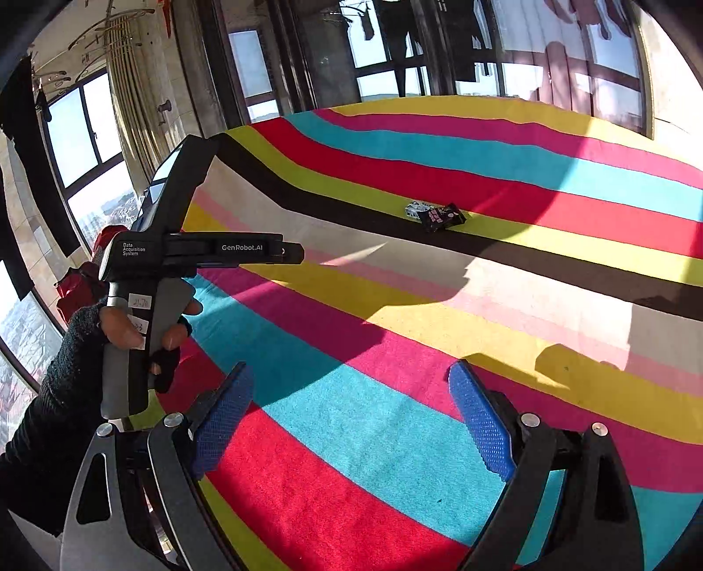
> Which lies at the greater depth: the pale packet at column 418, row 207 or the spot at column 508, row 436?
The pale packet at column 418, row 207.
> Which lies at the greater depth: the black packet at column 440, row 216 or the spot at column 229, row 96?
The spot at column 229, row 96.
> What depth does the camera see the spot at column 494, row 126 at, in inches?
About 12.3 in.
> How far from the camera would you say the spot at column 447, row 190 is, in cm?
About 35.0 cm.
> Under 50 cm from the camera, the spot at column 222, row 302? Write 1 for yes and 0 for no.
1
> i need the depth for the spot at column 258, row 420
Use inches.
About 6.6 in.
